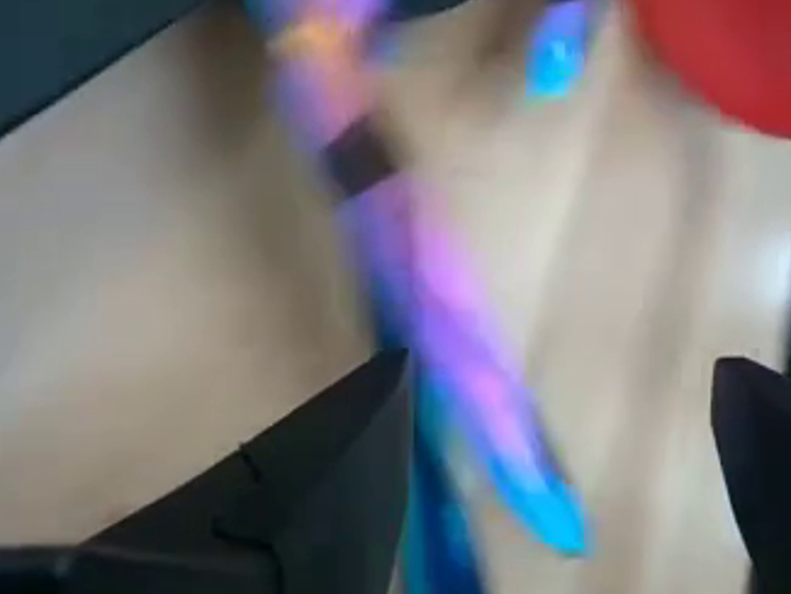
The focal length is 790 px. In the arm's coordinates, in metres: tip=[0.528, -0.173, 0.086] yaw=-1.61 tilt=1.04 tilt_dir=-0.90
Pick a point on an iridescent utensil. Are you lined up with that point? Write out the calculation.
Iridescent utensil: at (417, 278)
Going straight down, the gripper lands at: (312, 400)
Error right in the picture ~ 0.001 m
Error up in the picture ~ 0.019 m
Picture right, in the arm's axes = (cos(yaw), sin(yaw)) = (cos(-1.61), sin(-1.61)) = (-0.039, -0.999)
Picture up, in the arm's axes = (-sin(yaw), cos(yaw)) = (0.999, -0.039)
Move = error right * picture right + error up * picture up = 0.001 * (-0.039, -0.999) + 0.019 * (0.999, -0.039) = (0.019, -0.002) m
Target = tip + move = (0.528, -0.173) + (0.019, -0.002) = (0.547, -0.175) m
Length of the move = sqrt(0.019**2 + (-0.002)**2) = 0.019 m
Lined up (within 0.02 m)? 0.019 < 0.02, so yes
